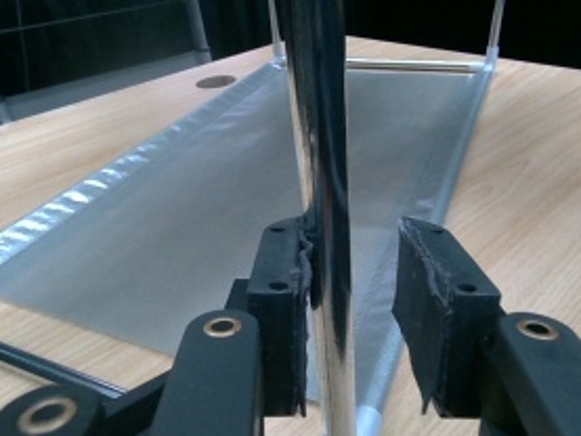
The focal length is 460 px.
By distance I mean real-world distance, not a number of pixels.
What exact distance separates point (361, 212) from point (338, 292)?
209mm

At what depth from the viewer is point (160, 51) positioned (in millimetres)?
1897

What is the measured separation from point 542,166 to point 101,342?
1.003 feet

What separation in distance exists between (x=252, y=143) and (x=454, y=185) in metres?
0.179

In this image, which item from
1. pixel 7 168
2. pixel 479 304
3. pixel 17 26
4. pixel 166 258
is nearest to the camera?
pixel 479 304

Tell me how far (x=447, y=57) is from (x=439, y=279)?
55.3 cm

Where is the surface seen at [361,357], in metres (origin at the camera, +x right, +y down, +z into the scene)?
(0.032, 0.062, 0.200)

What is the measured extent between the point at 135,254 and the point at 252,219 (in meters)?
0.077

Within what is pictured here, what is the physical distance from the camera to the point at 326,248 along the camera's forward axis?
3.45 inches

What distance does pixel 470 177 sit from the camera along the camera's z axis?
1.048 feet

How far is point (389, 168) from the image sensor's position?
0.341 m

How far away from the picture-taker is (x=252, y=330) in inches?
2.69

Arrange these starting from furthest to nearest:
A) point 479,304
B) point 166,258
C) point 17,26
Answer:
1. point 17,26
2. point 166,258
3. point 479,304

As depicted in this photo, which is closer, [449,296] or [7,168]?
[449,296]

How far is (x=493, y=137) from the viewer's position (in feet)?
1.206

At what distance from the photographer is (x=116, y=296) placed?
0.829ft

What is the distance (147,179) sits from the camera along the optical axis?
1.205ft

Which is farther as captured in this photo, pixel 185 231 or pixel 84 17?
pixel 84 17

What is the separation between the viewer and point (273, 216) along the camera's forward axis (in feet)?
0.997

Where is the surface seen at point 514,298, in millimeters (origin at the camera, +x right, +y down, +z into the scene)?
(111, 40, 218)

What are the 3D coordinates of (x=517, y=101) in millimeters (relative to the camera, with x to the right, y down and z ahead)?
(214, -110, 423)

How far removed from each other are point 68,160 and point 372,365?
0.341 meters
